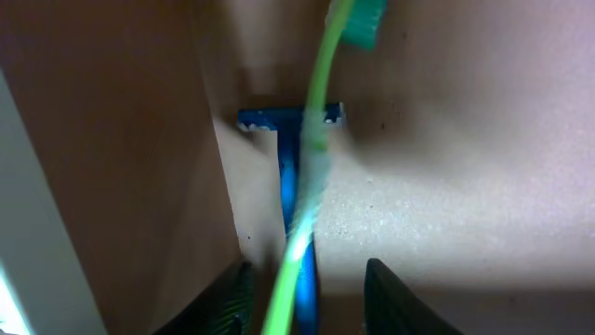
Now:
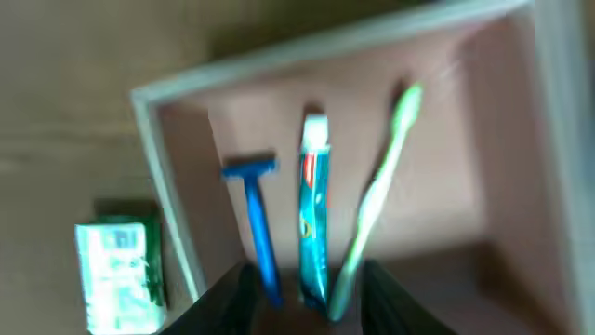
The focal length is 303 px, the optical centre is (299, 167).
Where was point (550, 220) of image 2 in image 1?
out of view
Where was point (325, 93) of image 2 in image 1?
out of view
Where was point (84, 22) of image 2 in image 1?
out of view
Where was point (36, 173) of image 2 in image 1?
out of view
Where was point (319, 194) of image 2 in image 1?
moved
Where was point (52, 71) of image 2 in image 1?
out of view
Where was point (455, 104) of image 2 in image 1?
out of view
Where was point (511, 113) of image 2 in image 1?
out of view
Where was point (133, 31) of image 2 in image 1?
out of view
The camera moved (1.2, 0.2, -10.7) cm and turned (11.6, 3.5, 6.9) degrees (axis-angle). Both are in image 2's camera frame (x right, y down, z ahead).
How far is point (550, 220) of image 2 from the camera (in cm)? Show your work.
In image 1: out of view, so can't triangulate
Depth ~ 16.0 cm
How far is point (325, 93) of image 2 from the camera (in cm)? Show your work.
In image 1: out of view, so can't triangulate
Depth ~ 22.7 cm
